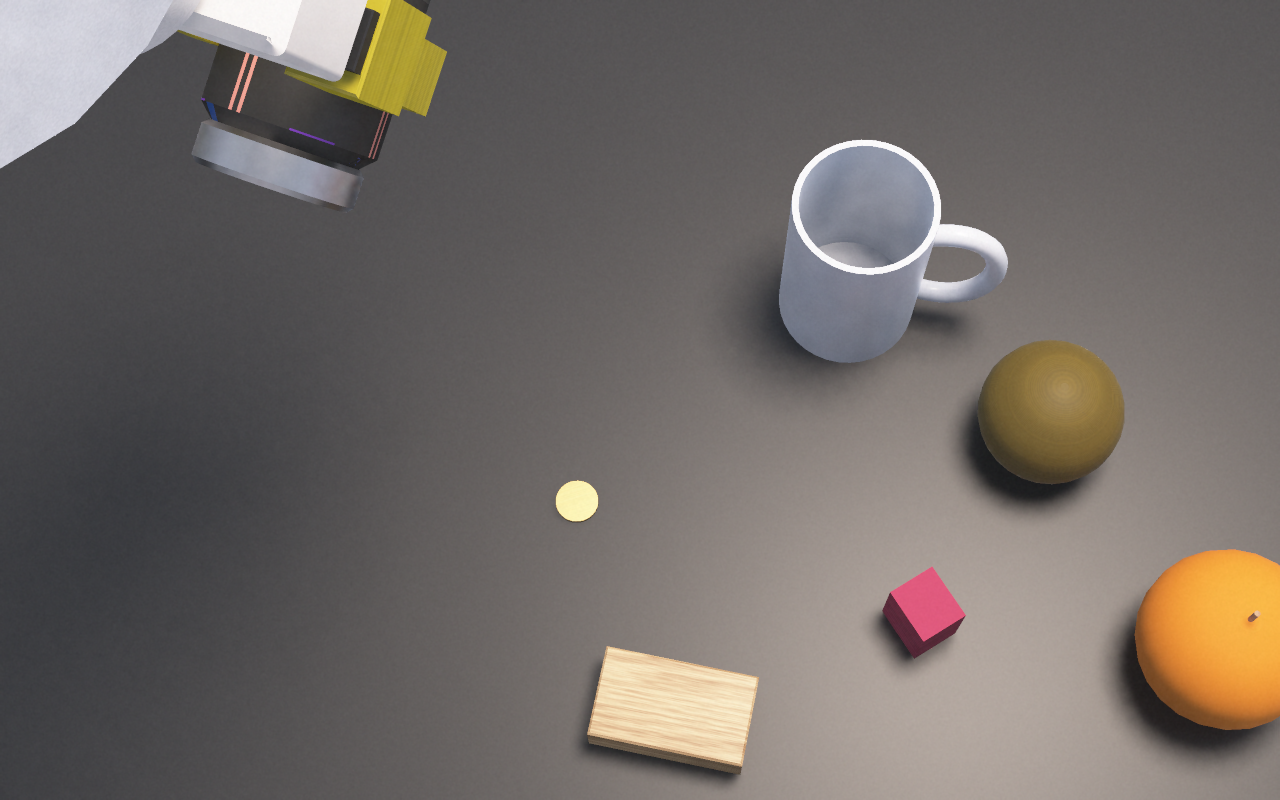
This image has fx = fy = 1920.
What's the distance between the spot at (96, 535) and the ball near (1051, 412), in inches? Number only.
18
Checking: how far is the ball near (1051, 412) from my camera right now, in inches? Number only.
34
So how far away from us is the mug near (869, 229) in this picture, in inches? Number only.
37
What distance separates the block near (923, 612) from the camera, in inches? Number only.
34
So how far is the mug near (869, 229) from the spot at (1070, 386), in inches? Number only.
5
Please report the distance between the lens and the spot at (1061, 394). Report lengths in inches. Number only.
34
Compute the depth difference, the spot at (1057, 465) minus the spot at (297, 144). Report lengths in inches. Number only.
10
